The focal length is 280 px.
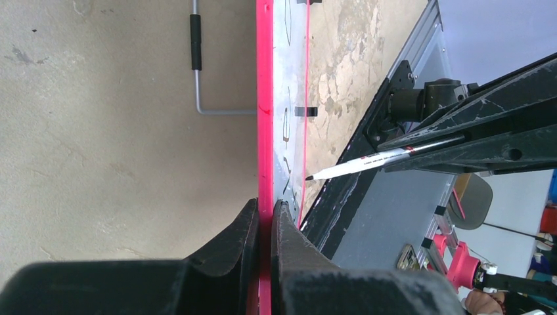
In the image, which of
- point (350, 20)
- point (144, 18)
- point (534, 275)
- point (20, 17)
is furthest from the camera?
point (534, 275)

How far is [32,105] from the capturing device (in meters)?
0.210

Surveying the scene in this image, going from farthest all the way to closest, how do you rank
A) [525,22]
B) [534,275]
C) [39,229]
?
[534,275] → [525,22] → [39,229]

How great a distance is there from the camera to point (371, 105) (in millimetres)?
533

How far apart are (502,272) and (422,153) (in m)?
2.667

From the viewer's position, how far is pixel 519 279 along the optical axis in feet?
2.913

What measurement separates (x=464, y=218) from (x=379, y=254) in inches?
36.15

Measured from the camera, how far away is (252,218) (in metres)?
0.113

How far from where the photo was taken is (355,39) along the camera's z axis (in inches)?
18.39

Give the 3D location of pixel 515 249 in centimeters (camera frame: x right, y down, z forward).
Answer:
(181.6, 70.2, 218.0)

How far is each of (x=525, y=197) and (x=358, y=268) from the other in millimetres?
2483

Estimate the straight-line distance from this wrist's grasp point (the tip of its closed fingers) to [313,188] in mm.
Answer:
311

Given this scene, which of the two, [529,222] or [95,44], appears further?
[529,222]

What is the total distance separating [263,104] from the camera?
112 mm

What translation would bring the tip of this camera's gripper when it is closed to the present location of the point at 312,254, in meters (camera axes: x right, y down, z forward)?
(0.016, 0.003, -0.067)

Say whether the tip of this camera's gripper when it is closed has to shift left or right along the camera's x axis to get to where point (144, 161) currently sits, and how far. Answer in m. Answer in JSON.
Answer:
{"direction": "left", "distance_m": 0.126}

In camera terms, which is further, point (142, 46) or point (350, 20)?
point (350, 20)

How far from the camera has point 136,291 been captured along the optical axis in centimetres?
3.2

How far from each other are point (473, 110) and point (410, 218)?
0.612 m

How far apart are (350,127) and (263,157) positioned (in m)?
0.409

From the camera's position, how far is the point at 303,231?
17.63 inches

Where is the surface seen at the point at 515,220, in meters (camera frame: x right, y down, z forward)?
(1.869, 0.488, 2.238)

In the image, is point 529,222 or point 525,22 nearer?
point 525,22

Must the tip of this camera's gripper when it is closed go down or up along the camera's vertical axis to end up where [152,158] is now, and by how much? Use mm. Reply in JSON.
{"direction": "up", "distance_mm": 26}

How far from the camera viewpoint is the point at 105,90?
9.45 inches

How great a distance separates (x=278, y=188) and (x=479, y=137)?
0.152 meters

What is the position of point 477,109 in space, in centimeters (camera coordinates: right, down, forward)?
(13.0, -3.4, 18.6)
